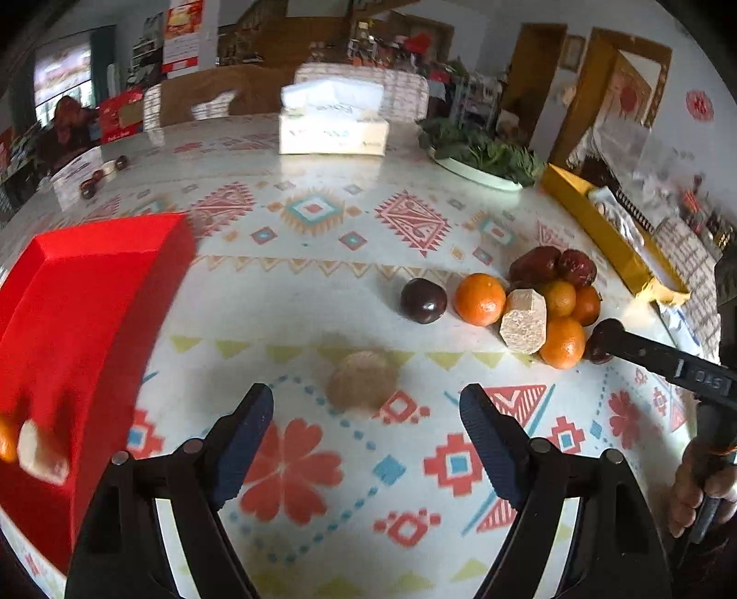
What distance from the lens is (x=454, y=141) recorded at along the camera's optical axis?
13.57 inches

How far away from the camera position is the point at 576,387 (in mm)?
155

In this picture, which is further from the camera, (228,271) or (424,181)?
(424,181)

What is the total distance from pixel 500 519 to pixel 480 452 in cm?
6.3

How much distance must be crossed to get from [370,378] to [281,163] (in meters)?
0.29

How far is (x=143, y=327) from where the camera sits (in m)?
0.12

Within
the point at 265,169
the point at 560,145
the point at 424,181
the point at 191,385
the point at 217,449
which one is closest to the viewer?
the point at 217,449

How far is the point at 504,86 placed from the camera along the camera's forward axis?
8.299 ft

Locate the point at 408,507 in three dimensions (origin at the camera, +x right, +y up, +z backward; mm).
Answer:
(19, -89, -104)

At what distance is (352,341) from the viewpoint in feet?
0.52

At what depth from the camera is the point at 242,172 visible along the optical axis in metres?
0.28

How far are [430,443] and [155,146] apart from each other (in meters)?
0.61

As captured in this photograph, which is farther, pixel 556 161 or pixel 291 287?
pixel 556 161

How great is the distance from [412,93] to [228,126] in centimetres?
57.5

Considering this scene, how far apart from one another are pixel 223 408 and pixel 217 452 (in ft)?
0.21

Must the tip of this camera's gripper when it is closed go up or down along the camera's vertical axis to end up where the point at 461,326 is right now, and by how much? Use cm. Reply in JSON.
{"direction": "up", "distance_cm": 2.4}

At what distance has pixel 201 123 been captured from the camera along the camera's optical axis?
17.40 inches

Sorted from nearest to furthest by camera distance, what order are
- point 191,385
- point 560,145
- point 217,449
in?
point 217,449 < point 191,385 < point 560,145

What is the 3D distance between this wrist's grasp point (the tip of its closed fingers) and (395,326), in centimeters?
4.9

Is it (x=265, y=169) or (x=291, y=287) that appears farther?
(x=265, y=169)

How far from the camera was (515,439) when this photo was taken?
7.1cm

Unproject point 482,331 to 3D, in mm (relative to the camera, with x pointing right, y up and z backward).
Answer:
(76, -14, -175)

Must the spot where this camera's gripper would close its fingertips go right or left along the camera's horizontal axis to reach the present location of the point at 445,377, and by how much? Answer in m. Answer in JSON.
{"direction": "right", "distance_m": 0.044}

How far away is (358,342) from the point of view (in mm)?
158

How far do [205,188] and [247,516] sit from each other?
296mm

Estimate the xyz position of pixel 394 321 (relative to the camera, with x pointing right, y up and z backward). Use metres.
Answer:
(0.017, -0.007, -0.171)

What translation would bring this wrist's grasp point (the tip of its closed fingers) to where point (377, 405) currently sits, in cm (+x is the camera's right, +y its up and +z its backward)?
(0.5, -1.1, -0.1)
